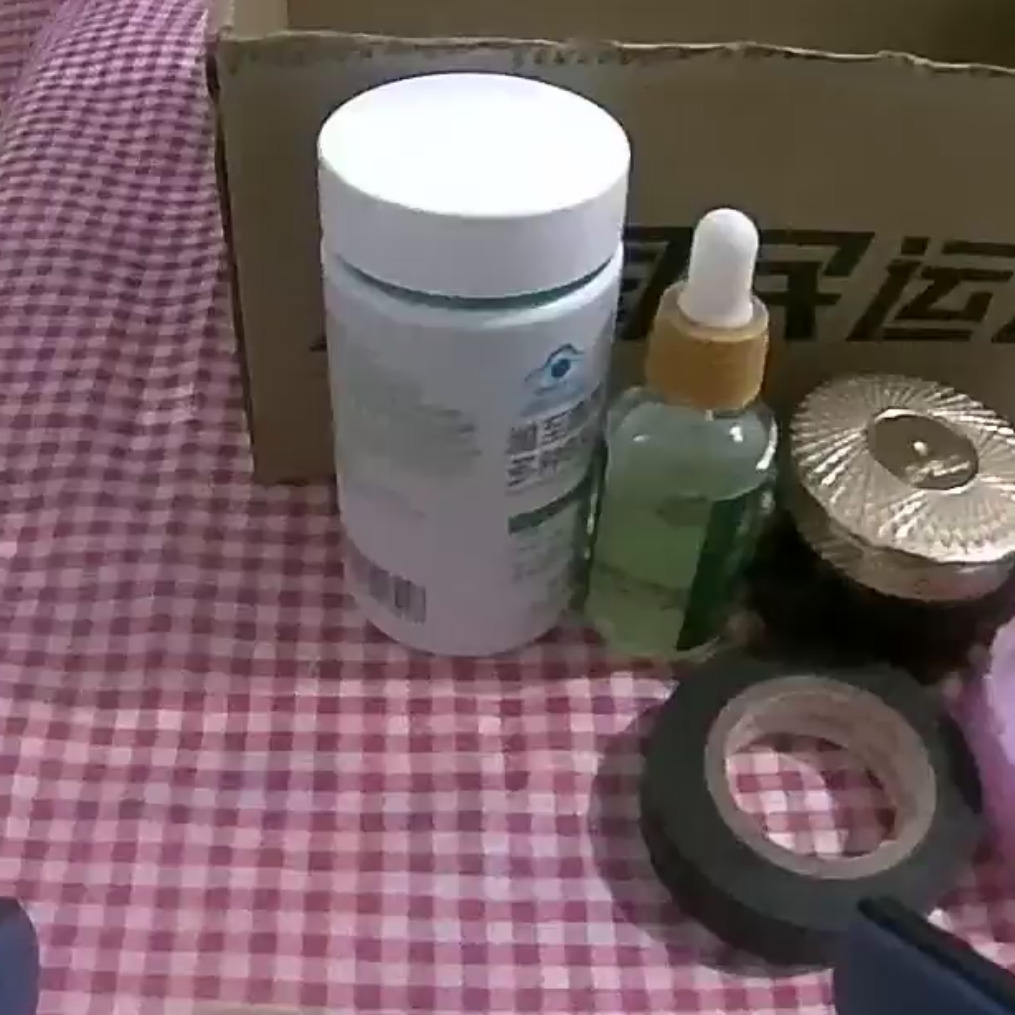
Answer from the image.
Which thirds line would the black tape roll at 806,799 have to cross the centre of the frame to reach: right or left?
A) right B) left
B)
Reading the objects left to right like words in a sentence, does the white pill bottle at 466,365 come after or before the green dropper bottle at 680,486?
A) after B) before
B)
Looking through the camera, which side of the green dropper bottle at 680,486 does the white pill bottle at 466,365 not sit on, left or right?
A) left B) right
B)
